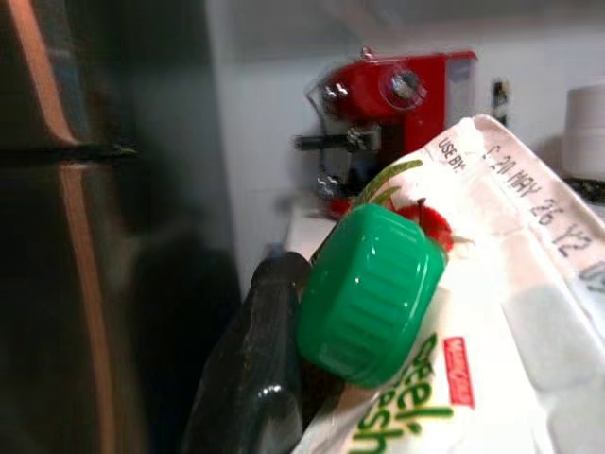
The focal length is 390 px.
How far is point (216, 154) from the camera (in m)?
0.763
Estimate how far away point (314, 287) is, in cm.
6.8
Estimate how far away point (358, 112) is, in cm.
64.0
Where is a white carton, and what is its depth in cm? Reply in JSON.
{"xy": [492, 284], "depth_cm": 6.5}
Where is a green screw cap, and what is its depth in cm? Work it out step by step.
Position in the image: (369, 280)
Edges: (334, 373), (399, 215)
Size in the image = sqrt((399 - 334)**2 + (373 - 215)**2) = 171 px
Actual size ~ 2.9 cm
Distance = focal length * actual size / size in the image = 390 * 2.9 / 171 = 6.6 cm
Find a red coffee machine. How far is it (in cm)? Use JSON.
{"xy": [396, 94], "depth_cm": 61.9}
